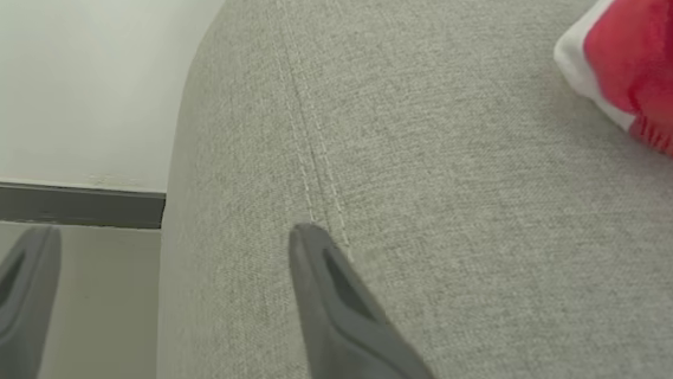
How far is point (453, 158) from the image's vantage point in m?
0.188

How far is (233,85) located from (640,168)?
162mm

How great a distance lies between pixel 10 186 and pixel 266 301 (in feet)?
1.516

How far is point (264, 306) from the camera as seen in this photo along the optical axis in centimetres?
17.3

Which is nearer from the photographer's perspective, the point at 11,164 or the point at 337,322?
the point at 337,322

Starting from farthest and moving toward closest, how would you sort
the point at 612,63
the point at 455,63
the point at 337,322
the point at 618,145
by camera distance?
1. the point at 455,63
2. the point at 618,145
3. the point at 612,63
4. the point at 337,322

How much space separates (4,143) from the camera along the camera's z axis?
494mm

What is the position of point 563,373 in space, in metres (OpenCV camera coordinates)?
(0.048, 0.040, 0.135)

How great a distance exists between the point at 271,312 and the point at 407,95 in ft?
0.297

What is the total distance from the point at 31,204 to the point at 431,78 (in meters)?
0.469

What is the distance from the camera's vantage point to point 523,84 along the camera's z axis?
0.710 ft

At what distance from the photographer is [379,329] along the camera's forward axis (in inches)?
3.39

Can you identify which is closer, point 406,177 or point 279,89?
point 406,177

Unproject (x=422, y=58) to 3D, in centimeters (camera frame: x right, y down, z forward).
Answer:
(3.0, -4.8, 23.0)

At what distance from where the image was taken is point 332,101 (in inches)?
8.64

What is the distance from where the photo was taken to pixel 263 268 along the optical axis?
0.600ft

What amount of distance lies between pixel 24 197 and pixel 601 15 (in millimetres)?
527

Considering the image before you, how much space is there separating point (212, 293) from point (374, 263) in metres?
0.070

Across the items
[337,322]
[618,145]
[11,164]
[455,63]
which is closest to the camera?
[337,322]

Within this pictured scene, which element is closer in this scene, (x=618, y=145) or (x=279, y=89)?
(x=618, y=145)

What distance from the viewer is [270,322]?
0.550 ft

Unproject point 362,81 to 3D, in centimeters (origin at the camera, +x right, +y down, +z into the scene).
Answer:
(0.9, -4.0, 22.4)

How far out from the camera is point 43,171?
522 millimetres
